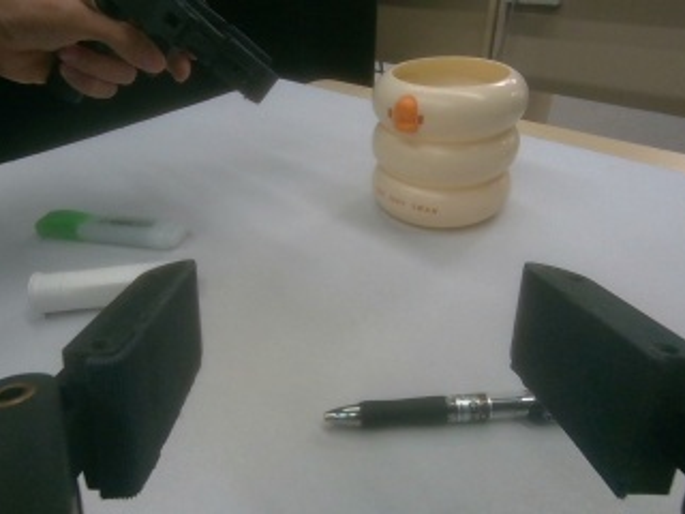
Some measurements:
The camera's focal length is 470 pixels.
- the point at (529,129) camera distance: 21.4 inches.
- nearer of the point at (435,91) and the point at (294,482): The point at (294,482).
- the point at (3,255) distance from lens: 13.0 inches.
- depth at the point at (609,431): 3.1 inches.
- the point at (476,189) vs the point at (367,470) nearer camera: The point at (367,470).
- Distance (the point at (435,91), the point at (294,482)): 9.2 inches.
